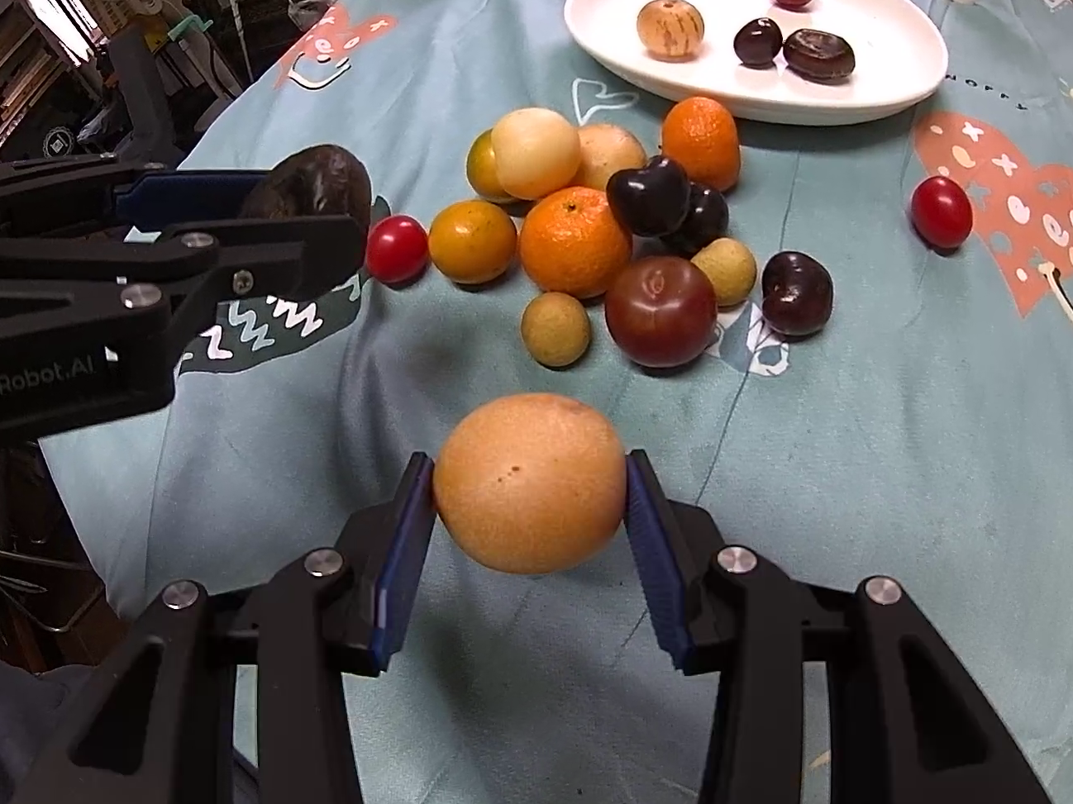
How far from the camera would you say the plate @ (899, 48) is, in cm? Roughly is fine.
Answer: 23 centimeters
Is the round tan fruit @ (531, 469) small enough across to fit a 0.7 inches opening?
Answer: nope
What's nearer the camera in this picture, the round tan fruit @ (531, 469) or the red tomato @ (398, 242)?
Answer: the round tan fruit
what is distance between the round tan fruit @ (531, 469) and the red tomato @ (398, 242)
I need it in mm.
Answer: 157 millimeters
